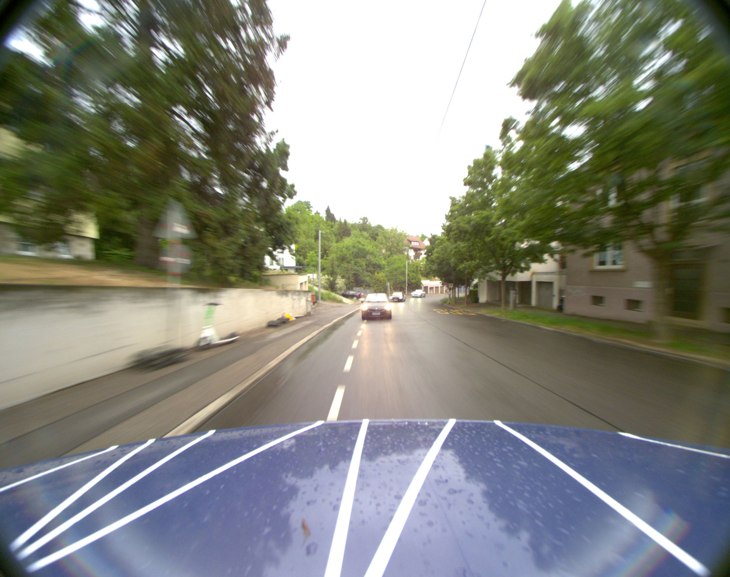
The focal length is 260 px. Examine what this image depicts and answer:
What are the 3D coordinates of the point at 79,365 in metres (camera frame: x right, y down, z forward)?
(-4.35, 1.12, 3.88)

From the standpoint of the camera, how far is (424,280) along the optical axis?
78356 millimetres

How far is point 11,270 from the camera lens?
5.35 m

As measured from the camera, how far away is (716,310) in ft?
29.1

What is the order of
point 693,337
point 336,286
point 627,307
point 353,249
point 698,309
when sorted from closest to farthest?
1. point 693,337
2. point 698,309
3. point 627,307
4. point 336,286
5. point 353,249

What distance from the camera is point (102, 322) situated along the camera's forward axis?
424 cm

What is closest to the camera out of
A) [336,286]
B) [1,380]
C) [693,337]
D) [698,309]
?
[1,380]

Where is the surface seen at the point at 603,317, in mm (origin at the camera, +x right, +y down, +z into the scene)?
(12155, 1337, 13143)

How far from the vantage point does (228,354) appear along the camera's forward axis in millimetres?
6527

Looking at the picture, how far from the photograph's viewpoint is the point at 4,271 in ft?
16.7

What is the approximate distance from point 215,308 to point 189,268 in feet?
36.8

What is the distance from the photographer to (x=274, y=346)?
24.1 feet

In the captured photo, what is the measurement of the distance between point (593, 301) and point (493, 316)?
4967 mm

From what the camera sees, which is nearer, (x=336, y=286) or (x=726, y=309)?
(x=726, y=309)

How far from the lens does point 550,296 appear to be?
20.0 m

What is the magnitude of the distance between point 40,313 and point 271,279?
13.5 meters

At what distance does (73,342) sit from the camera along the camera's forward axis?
383 centimetres

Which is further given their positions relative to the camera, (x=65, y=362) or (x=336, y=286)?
(x=336, y=286)

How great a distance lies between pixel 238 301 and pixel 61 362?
16.0 ft

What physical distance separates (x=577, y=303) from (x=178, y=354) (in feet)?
61.5

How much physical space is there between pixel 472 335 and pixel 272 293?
8258mm

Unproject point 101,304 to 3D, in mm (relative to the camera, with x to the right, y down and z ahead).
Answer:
(-4371, 218, 4226)

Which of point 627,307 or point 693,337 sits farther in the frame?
point 627,307
